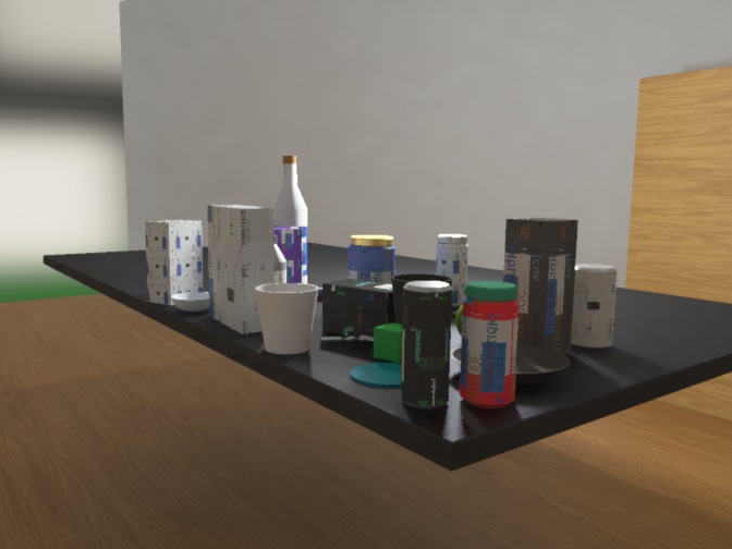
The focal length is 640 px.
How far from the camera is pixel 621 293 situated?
1477 millimetres

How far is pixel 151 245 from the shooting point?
126.5 cm

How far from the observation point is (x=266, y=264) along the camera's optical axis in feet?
3.389

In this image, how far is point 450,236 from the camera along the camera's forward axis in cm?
125.3

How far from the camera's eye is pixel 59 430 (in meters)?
2.312

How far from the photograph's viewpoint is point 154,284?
1.275 m

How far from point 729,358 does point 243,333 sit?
73.3 cm

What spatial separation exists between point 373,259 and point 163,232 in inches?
16.47

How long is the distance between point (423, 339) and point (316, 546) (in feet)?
3.698

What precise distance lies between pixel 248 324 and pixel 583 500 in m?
1.314

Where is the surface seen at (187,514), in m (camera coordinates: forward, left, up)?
(1.746, 0.490, -0.660)

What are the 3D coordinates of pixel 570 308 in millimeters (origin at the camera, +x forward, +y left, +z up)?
(924, -292, -49)

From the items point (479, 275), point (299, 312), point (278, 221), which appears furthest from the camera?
point (479, 275)

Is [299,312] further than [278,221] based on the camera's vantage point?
No

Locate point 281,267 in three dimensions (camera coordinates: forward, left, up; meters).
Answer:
(1.122, 0.149, 0.012)

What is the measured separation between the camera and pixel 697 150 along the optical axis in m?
2.557

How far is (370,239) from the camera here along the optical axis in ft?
3.838

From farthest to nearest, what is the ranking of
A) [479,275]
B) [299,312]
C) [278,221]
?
[479,275], [278,221], [299,312]

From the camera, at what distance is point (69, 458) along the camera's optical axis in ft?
6.843

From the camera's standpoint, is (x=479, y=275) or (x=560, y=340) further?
(x=479, y=275)

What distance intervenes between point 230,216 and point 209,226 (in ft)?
0.351

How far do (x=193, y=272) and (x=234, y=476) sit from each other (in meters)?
0.932
